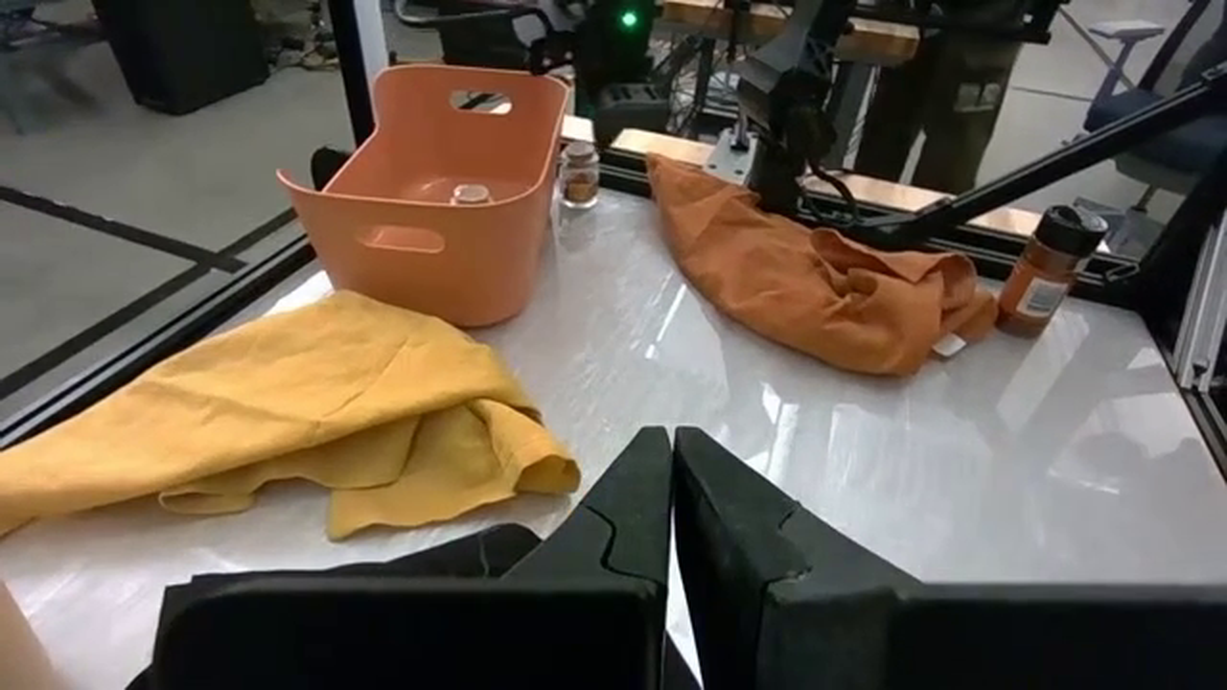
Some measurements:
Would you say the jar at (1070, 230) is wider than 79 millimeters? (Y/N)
N
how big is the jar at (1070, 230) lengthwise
Approx. 112 millimeters
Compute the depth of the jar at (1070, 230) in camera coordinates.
Approx. 489 millimeters
